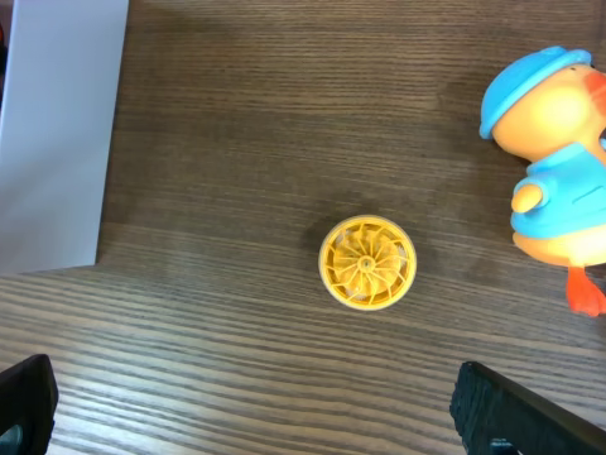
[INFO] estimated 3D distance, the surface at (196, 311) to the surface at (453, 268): 159 mm
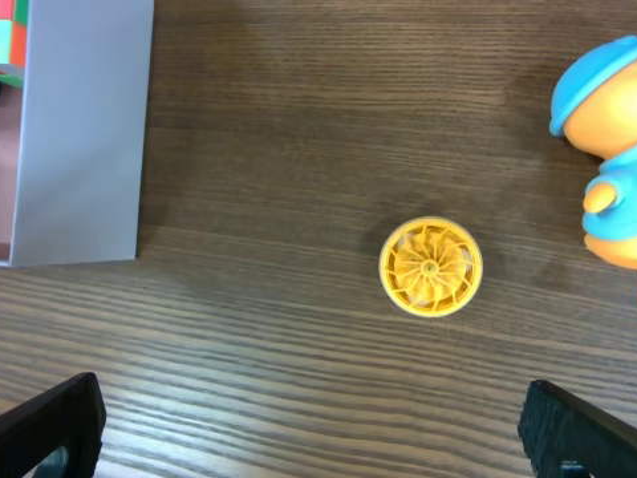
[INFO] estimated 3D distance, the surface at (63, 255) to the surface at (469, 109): 233 mm
